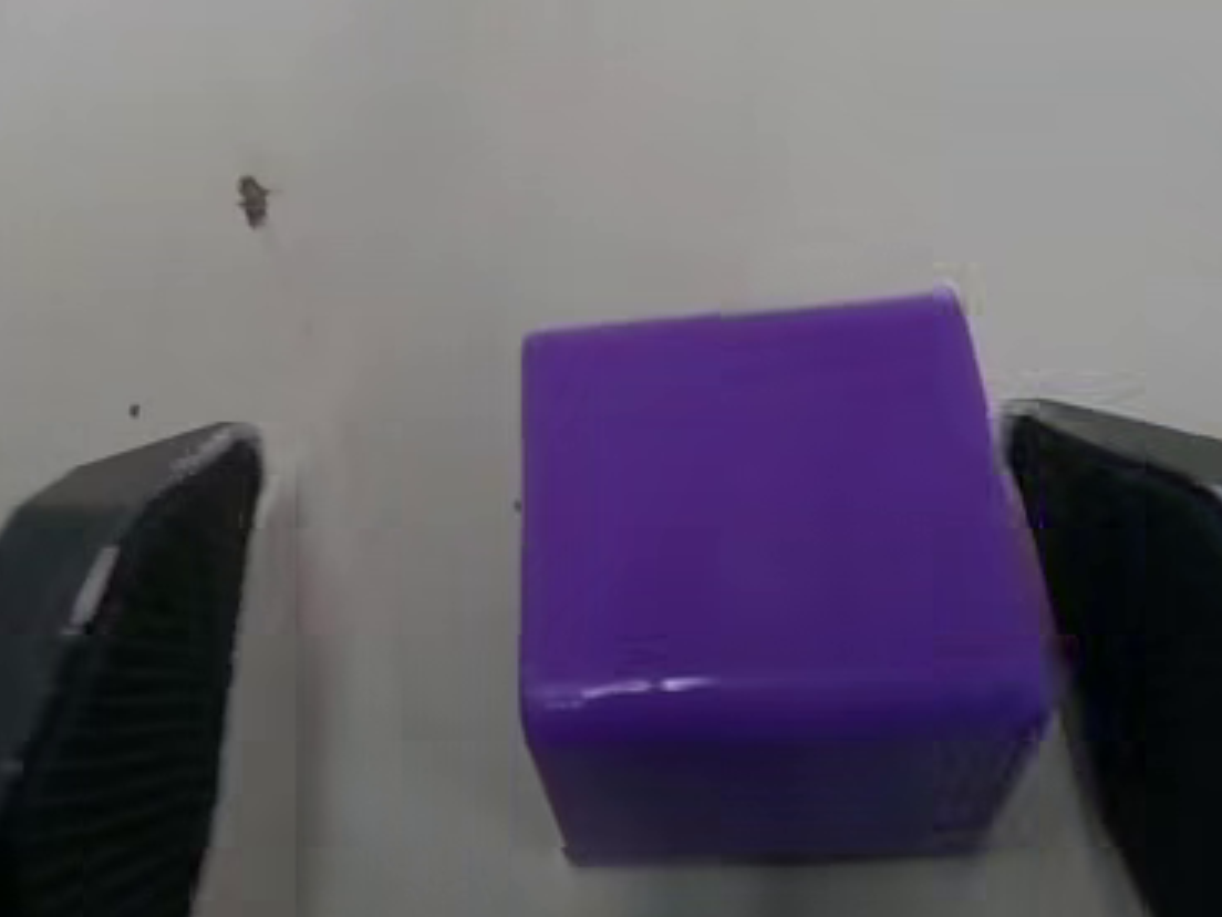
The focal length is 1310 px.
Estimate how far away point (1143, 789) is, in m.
0.09
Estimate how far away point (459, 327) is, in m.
0.12
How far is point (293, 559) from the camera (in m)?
0.11
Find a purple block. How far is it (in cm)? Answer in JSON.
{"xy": [768, 563], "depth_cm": 7.8}
